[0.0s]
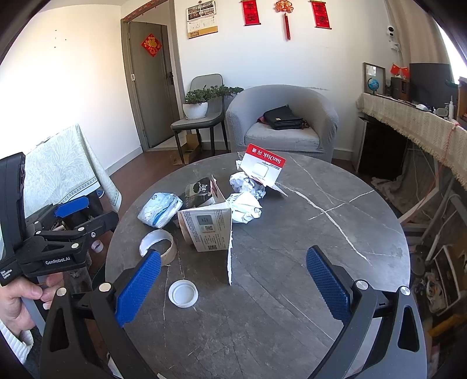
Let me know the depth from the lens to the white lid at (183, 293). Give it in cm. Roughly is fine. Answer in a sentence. Relative to the camera, the white lid at (183, 293) sits at a depth of 17cm.
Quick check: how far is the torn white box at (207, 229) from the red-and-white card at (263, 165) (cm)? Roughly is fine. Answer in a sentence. The estimated distance from the red-and-white card at (263, 165) to the torn white box at (207, 229) is 17cm.
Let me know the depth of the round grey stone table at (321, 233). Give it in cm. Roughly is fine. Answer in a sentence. From where the picture was taken, the round grey stone table at (321, 233) is about 22cm away.
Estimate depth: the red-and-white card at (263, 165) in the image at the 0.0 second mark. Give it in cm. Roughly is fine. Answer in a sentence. The distance between the lens and the red-and-white card at (263, 165) in the image at the 0.0 second mark is 31cm.
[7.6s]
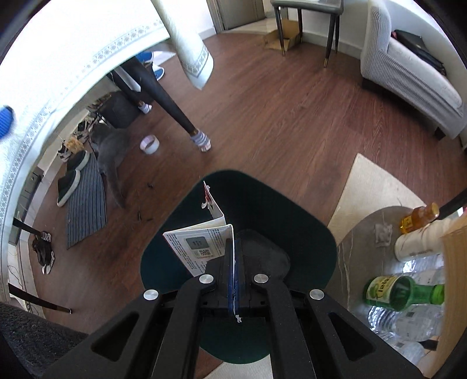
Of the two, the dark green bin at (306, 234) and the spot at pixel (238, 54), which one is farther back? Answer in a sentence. Between the spot at pixel (238, 54) and the dark green bin at (306, 234), the one that lies farther from the camera is the spot at pixel (238, 54).
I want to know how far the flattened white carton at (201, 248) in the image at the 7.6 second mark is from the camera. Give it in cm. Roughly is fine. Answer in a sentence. The flattened white carton at (201, 248) in the image at the 7.6 second mark sits 13cm from the camera.
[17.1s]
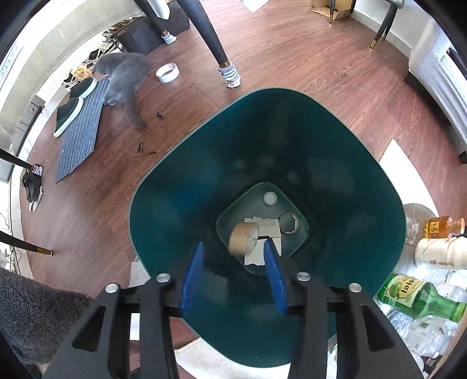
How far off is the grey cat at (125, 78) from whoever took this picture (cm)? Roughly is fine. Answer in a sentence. From where the picture was taken, the grey cat at (125, 78) is about 51cm away.
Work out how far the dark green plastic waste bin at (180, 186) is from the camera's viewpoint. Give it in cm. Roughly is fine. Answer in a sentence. The dark green plastic waste bin at (180, 186) appears at a camera distance of 20cm.
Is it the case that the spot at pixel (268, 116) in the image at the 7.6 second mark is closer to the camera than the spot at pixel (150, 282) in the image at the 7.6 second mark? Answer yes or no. No
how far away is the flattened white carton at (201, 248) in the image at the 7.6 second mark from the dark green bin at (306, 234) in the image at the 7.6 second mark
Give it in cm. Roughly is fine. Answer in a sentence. In the real scene, the dark green bin at (306, 234) in the image at the 7.6 second mark and the flattened white carton at (201, 248) in the image at the 7.6 second mark are separated by 17cm, point to point.
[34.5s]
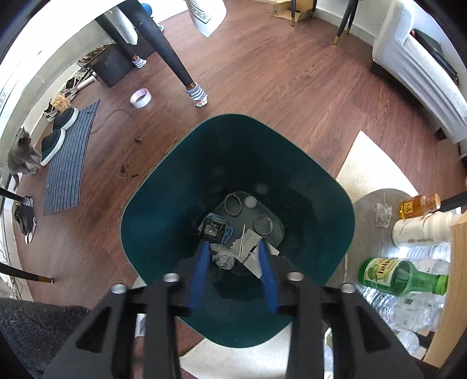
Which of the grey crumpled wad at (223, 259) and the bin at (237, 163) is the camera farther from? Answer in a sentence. Depth comparison of the grey crumpled wad at (223, 259) and the bin at (237, 163): the farther is the grey crumpled wad.
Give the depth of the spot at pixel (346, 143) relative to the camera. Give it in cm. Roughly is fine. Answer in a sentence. The spot at pixel (346, 143) lies at roughly 48cm from the camera.
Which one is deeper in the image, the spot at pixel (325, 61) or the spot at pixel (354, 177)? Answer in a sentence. For the spot at pixel (354, 177) versus the spot at pixel (325, 61), the deeper object is the spot at pixel (325, 61).
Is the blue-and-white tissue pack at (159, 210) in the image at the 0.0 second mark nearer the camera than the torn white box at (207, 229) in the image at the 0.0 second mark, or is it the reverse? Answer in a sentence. Out of the blue-and-white tissue pack at (159, 210) in the image at the 0.0 second mark and the torn white box at (207, 229) in the image at the 0.0 second mark, closest to the camera is the torn white box.
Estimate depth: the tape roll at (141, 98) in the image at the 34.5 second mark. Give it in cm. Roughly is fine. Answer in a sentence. The distance between the lens and the tape roll at (141, 98) in the image at the 34.5 second mark is 57cm.
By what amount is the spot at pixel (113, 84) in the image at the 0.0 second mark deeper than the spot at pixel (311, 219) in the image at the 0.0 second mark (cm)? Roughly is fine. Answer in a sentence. With the spot at pixel (311, 219) in the image at the 0.0 second mark set to zero depth, the spot at pixel (113, 84) in the image at the 0.0 second mark sits at 127cm.
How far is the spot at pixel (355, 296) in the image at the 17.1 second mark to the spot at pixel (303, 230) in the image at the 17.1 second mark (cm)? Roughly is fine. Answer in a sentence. The direct distance between the spot at pixel (355, 296) in the image at the 17.1 second mark and the spot at pixel (303, 230) in the image at the 17.1 second mark works out to 34cm.
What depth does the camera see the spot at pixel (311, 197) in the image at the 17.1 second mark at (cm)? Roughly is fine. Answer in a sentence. Relative to the camera, the spot at pixel (311, 197) in the image at the 17.1 second mark sits at a depth of 30cm.
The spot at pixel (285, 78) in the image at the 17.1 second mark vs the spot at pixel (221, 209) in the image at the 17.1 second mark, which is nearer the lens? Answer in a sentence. When the spot at pixel (285, 78) in the image at the 17.1 second mark and the spot at pixel (221, 209) in the image at the 17.1 second mark are compared by distance to the camera, the closer is the spot at pixel (221, 209) in the image at the 17.1 second mark.
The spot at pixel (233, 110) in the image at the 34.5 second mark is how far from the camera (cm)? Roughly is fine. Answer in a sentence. The spot at pixel (233, 110) in the image at the 34.5 second mark is at a depth of 53cm.
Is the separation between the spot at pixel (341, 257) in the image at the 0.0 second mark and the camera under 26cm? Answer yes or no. Yes
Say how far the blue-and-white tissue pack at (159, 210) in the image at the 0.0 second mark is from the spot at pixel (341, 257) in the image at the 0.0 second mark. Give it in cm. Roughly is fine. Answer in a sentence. distance from the blue-and-white tissue pack at (159, 210) in the image at the 0.0 second mark to the spot at pixel (341, 257) in the image at the 0.0 second mark is roughly 25cm
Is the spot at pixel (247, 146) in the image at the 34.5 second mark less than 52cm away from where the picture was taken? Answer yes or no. Yes
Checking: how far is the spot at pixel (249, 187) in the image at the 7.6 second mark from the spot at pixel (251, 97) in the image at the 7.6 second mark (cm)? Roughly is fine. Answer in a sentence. The Euclidean distance from the spot at pixel (249, 187) in the image at the 7.6 second mark to the spot at pixel (251, 97) in the image at the 7.6 second mark measures 64cm.
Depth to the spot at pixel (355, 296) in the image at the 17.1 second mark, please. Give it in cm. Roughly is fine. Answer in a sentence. The spot at pixel (355, 296) in the image at the 17.1 second mark lies at roughly 6cm from the camera.
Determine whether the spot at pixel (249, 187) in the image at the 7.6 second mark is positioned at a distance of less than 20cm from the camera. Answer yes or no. No
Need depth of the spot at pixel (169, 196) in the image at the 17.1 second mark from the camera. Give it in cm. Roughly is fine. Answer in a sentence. In camera coordinates, the spot at pixel (169, 196) in the image at the 17.1 second mark has a depth of 19cm.
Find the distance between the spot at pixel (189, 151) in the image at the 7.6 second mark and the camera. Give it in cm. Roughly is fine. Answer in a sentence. Seen from the camera, the spot at pixel (189, 151) in the image at the 7.6 second mark lies at a depth of 66cm.
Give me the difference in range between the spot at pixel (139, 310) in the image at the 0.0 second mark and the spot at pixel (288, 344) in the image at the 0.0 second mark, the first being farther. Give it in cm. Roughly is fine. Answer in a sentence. The depth of the spot at pixel (139, 310) in the image at the 0.0 second mark exceeds that of the spot at pixel (288, 344) in the image at the 0.0 second mark by 3cm.
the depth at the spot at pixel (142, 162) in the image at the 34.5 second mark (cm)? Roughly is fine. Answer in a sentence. The camera sees the spot at pixel (142, 162) in the image at the 34.5 second mark at a depth of 52cm.
